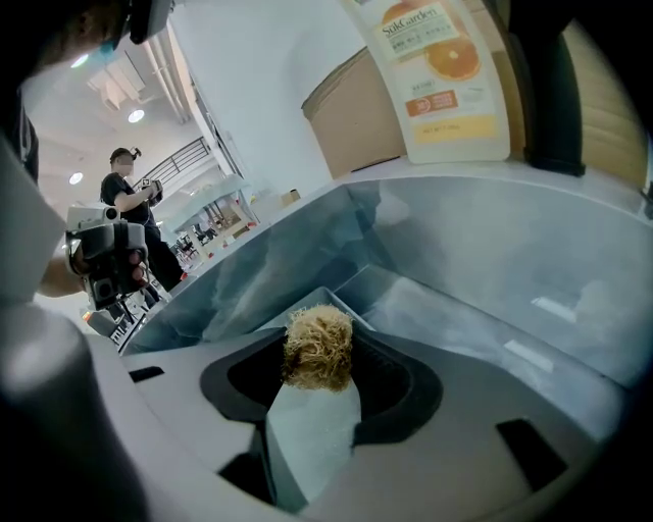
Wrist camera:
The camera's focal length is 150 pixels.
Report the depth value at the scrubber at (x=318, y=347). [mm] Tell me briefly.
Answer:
77mm or so.
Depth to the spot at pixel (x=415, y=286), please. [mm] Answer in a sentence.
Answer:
That's 176mm.
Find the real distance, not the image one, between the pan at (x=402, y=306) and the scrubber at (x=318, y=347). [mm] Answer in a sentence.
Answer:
That's roughly 129mm.
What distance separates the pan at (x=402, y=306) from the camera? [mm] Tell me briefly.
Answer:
About 164mm.
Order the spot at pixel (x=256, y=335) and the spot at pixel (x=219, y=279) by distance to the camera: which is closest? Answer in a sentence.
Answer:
It's the spot at pixel (x=256, y=335).
